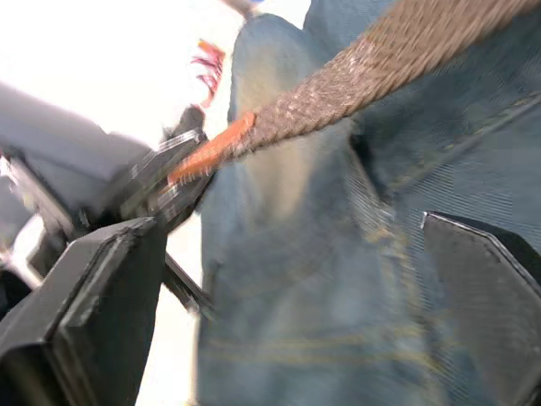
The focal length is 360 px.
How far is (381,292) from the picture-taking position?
16.0cm

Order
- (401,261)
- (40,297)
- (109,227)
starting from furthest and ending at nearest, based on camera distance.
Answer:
(401,261) > (109,227) > (40,297)

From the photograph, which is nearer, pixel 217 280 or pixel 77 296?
pixel 77 296

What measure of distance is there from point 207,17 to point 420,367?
24.10 inches

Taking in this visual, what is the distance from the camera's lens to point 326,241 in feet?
0.675

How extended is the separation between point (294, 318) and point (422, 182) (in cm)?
10.7

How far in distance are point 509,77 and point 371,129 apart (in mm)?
62

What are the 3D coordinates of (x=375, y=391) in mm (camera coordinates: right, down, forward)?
(43, 77, 145)

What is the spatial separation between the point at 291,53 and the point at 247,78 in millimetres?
56

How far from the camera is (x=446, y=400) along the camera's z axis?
11.9 centimetres

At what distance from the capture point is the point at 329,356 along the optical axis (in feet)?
0.573

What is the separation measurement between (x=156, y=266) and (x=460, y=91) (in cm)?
13.5

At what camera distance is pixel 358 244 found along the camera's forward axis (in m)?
0.183

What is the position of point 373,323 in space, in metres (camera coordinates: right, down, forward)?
(0.045, 0.053, 0.158)

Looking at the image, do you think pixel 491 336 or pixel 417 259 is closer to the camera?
pixel 491 336

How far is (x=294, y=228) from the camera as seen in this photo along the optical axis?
0.227m

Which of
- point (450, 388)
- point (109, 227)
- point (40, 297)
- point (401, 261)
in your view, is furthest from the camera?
point (401, 261)

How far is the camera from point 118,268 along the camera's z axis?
6.9 centimetres

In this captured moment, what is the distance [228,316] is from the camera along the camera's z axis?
28.0cm

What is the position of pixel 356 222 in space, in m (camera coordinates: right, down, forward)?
(0.045, 0.010, 0.187)

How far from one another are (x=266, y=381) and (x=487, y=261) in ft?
0.572

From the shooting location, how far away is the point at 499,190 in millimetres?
128

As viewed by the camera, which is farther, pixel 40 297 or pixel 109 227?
pixel 109 227
